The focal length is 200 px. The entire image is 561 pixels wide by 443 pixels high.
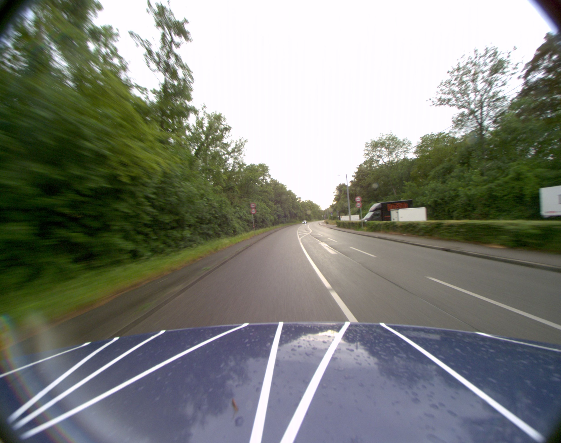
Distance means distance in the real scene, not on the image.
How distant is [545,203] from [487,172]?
5153 millimetres

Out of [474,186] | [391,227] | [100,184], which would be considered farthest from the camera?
[474,186]

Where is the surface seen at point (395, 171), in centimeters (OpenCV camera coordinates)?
(2283, -1041, 3932)

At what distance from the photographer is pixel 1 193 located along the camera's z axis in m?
3.69

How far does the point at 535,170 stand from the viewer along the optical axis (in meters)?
18.9

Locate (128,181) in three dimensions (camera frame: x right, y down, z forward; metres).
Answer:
(-4.96, -1.36, 6.37)

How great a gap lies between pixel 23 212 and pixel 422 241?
1519 centimetres

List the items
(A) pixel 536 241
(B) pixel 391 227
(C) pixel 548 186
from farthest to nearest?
(C) pixel 548 186
(B) pixel 391 227
(A) pixel 536 241

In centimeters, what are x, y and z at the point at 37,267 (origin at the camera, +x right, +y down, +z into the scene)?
(-595, 107, 479)

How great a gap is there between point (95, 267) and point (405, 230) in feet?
55.2

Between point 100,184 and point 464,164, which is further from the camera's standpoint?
point 464,164

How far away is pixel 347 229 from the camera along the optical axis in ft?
87.4

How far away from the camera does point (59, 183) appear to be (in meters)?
4.76

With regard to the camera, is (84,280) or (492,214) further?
(492,214)

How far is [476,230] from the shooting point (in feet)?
28.0

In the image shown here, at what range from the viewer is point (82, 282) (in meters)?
5.67

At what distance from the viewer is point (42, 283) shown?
499cm

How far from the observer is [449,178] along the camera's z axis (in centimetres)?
2623

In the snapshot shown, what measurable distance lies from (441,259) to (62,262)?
1203 cm

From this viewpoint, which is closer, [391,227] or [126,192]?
[126,192]

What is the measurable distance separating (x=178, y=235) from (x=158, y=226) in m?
1.98

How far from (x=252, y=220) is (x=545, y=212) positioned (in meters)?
27.9

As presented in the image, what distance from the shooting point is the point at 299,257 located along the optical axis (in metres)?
9.11
